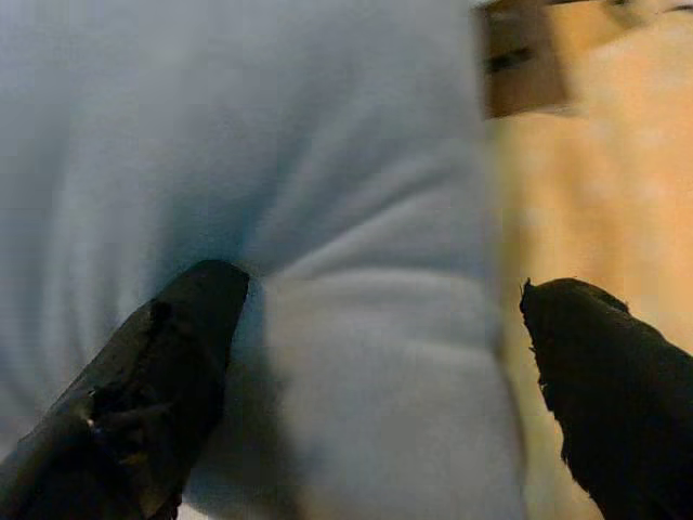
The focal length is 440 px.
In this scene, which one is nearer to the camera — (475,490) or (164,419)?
(164,419)

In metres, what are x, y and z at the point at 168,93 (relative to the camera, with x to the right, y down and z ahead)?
(-0.039, -0.036, 0.097)

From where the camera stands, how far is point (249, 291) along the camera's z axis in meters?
0.10

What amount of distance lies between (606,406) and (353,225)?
64 mm

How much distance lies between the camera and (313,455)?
91 millimetres

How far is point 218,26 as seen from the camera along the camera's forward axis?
4.05 inches

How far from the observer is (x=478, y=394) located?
0.10 m

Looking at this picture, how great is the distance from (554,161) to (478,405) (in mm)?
110

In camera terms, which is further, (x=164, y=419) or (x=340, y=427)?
(x=340, y=427)

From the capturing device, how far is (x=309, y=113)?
0.337 ft

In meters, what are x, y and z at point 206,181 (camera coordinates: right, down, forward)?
(-0.030, -0.016, 0.096)

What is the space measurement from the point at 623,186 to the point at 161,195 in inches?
5.87

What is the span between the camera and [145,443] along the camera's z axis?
62 mm

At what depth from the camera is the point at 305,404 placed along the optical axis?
0.09 meters

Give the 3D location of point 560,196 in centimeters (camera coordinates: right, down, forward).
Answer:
(7.9, -2.2, 16.1)

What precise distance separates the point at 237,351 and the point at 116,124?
5.6 cm

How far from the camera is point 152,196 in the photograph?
0.309 feet

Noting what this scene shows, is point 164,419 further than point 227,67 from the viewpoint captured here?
No

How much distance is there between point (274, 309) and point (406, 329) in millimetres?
31

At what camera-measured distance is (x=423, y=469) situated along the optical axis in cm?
9.2

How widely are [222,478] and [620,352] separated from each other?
75 mm
